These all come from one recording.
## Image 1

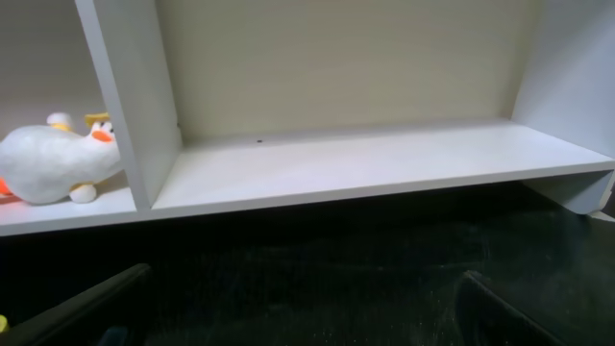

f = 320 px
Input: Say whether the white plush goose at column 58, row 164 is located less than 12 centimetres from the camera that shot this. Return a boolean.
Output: false
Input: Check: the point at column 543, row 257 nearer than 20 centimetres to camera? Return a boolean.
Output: false
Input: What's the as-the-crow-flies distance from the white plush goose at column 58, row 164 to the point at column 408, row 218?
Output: 39.7 centimetres
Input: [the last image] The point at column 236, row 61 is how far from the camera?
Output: 42.5 centimetres
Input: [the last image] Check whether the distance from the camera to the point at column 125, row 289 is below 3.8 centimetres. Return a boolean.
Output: false
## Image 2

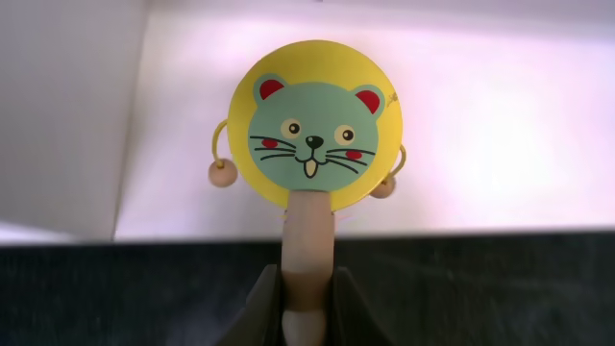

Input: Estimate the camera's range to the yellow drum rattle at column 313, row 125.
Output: 9.2 centimetres
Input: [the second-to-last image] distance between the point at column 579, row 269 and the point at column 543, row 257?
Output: 3.2 centimetres
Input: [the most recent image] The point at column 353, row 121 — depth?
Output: 9.3 centimetres
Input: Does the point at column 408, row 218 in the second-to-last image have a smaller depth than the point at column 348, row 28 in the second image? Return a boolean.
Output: false
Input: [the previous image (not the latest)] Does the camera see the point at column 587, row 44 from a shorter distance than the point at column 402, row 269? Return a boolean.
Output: false
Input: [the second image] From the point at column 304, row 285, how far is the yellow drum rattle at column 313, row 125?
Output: 4.5 centimetres
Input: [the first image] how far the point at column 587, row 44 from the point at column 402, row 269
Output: 37.6 centimetres
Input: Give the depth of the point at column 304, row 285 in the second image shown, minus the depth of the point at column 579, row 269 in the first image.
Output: -24.7 centimetres
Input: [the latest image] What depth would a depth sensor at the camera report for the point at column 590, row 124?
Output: 21.4 centimetres
